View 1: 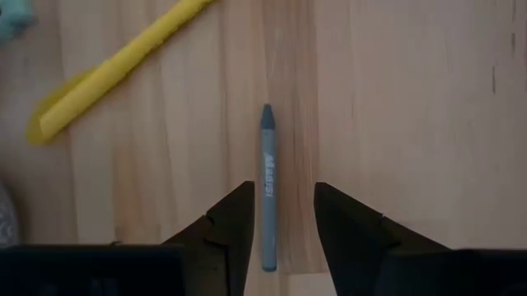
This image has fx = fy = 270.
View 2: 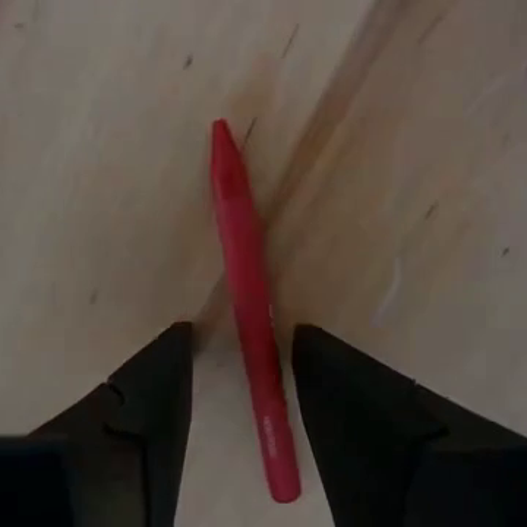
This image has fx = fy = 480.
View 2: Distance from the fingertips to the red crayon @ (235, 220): 3 centimetres.
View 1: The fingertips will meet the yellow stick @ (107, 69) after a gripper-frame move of 9 centimetres to the left, 5 centimetres up and 5 centimetres forward.
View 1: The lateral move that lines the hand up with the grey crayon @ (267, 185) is 1 centimetre to the left.
